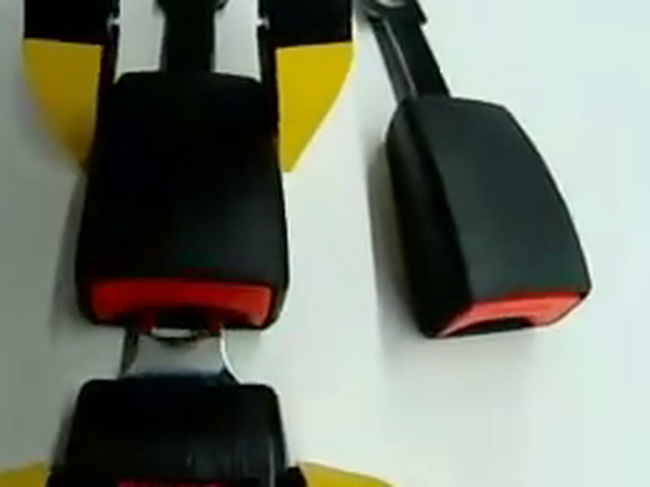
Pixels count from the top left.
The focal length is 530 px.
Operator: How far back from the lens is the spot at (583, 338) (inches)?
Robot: 7.1 inches.
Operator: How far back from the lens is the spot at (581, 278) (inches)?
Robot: 5.8 inches.
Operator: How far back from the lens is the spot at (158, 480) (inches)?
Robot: 3.9 inches.
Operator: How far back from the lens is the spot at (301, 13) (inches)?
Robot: 5.3 inches.
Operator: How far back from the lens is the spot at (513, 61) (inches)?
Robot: 9.2 inches.
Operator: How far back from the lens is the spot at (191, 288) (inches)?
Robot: 4.9 inches.
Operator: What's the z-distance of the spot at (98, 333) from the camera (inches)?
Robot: 5.4 inches.
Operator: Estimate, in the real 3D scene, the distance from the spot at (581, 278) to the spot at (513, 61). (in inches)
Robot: 5.1 inches.
